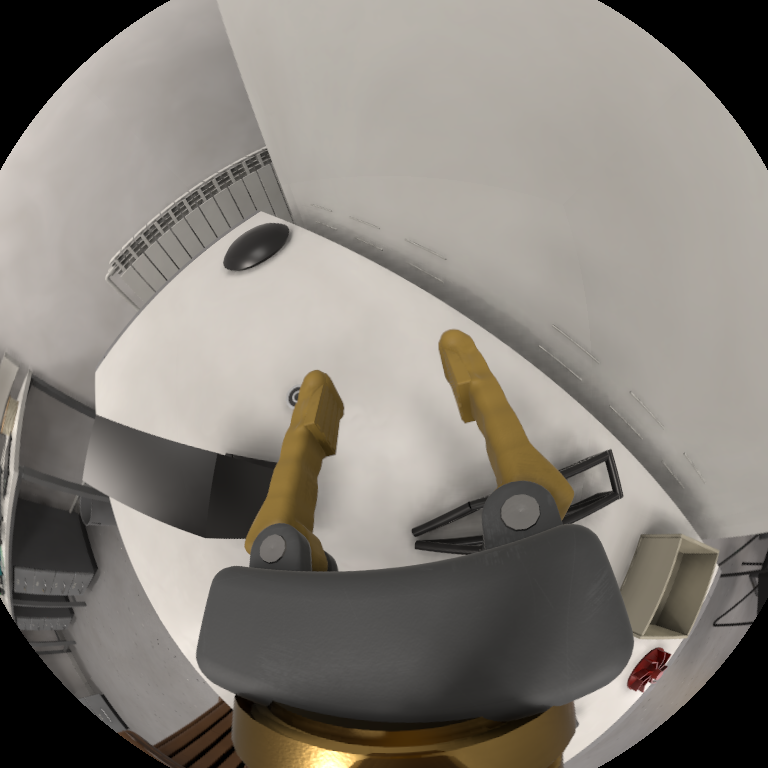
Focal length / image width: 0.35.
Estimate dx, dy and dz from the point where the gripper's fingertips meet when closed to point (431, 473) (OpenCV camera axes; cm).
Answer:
(4.3, 8.8, 10.1)

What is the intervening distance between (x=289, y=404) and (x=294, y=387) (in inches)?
0.79

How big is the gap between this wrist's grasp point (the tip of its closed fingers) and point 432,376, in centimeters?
15.1

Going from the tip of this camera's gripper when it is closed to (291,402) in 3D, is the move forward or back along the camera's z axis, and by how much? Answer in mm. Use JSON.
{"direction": "forward", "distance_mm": 138}

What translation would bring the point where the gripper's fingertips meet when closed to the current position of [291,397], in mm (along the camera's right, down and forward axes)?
(-103, 19, 141)

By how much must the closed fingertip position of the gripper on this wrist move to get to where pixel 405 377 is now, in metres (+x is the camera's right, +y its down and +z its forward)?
(0.021, -0.003, 0.146)

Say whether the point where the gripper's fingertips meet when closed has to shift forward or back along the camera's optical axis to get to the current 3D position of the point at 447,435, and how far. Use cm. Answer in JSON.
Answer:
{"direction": "forward", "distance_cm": 11.5}

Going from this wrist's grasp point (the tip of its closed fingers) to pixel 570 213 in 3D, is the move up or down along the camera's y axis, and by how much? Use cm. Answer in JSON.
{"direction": "up", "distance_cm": 13.2}

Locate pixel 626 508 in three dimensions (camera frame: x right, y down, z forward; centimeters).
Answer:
(27.1, 13.9, 18.4)

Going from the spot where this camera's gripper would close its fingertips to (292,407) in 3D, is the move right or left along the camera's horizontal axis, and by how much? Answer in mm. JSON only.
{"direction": "left", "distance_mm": 100}

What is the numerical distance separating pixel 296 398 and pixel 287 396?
0.01 m

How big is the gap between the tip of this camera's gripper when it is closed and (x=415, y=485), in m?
0.14

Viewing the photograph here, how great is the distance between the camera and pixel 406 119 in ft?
0.55

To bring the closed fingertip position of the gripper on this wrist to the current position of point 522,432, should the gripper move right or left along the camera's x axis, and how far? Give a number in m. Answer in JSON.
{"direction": "right", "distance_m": 0.038}

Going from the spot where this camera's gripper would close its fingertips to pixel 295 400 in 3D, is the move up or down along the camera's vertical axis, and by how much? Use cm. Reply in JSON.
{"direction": "down", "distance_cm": 2.2}

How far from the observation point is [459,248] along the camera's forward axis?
27.0 cm

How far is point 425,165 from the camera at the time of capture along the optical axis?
8.09 inches

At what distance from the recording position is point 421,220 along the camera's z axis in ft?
0.91

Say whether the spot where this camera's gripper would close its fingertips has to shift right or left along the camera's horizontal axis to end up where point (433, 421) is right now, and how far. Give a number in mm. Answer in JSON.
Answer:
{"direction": "right", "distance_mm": 47}
